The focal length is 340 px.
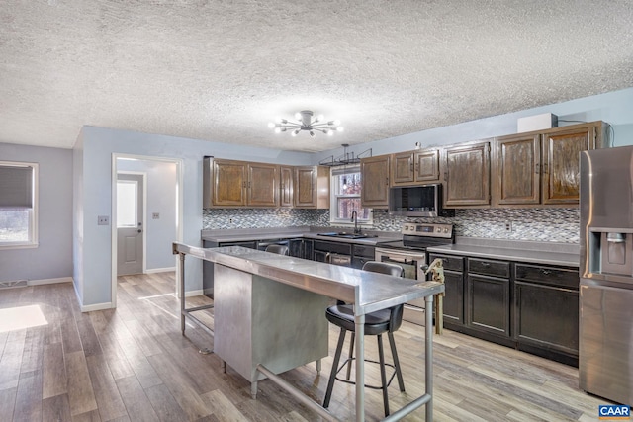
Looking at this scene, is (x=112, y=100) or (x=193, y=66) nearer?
(x=193, y=66)

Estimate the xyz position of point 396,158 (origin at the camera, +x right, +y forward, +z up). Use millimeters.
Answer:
(1106, 4754, 728)

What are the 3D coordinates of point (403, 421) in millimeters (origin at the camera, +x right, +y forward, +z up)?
(563, 2227, -1371)

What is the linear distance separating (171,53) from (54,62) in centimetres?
94

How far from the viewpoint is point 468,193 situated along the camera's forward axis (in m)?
3.98

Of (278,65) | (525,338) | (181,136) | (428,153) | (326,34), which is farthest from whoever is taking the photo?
(181,136)

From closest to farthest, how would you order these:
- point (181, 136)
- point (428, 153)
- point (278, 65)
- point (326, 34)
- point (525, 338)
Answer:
point (326, 34) → point (278, 65) → point (525, 338) → point (428, 153) → point (181, 136)

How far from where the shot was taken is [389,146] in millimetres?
5305

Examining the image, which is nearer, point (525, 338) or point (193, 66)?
point (193, 66)

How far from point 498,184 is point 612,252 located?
139cm

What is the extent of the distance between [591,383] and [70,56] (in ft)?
14.7

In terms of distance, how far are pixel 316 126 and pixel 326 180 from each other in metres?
2.37

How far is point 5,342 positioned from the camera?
350 centimetres

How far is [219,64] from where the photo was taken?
2607mm

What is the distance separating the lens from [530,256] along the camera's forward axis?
10.7ft

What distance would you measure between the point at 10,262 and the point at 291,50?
21.3 feet

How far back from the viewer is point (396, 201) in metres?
4.75

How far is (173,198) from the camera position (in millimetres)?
7418

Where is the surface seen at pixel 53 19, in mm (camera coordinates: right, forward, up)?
(-1518, 1979, 1109)

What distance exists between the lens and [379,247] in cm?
451

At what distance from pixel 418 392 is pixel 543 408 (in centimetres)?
82

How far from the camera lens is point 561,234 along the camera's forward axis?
353 cm

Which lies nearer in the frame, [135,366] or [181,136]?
[135,366]
